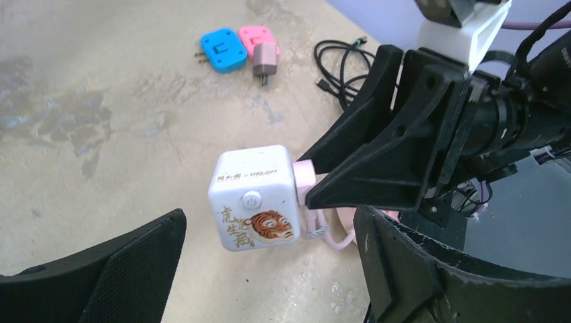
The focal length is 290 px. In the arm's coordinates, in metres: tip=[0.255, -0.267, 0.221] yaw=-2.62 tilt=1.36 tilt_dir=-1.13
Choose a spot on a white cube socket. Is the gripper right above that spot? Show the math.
White cube socket: pixel (252, 195)
Going straight down, the gripper lands at: (250, 236)
Error right in the picture ≈ -0.005 m
Error up in the picture ≈ 0.019 m
Picture right, in the arm's axes = (cos(yaw), sin(yaw)) = (cos(-2.62), sin(-2.62)) = (-0.867, -0.498)
Picture up, in the arm's axes = (-sin(yaw), cos(yaw)) = (0.498, -0.867)
Move = error right × picture right + error up × picture up = -0.005 × (-0.867, -0.498) + 0.019 × (0.498, -0.867) = (0.014, -0.014) m
New position = tip + move = (0.255, -0.267) + (0.014, -0.014) = (0.269, -0.281) m
Distance to move = √(0.014² + (-0.014)²) = 0.01980 m
Lined up (within 0.02 m)? 0.01980 < 0.02, so yes
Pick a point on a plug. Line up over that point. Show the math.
Plug: pixel (266, 48)
Going straight down, the gripper lands at: (250, 236)
Error right in the picture ≈ 0.028 m
Error up in the picture ≈ 0.303 m
Picture right, in the arm's axes = (cos(yaw), sin(yaw)) = (cos(-2.62), sin(-2.62)) = (-0.867, -0.498)
Picture up, in the arm's axes = (-sin(yaw), cos(yaw)) = (0.498, -0.867)
Move = error right × picture right + error up × picture up = 0.028 × (-0.867, -0.498) + 0.303 × (0.498, -0.867) = (0.127, -0.277) m
New position = tip + move = (0.255, -0.267) + (0.127, -0.277) = (0.382, -0.544) m
Distance to move = √(0.127² + (-0.277)²) = 0.305 m
Lined up before moving (within 0.02 m)? 0.305 ≥ 0.02, so no
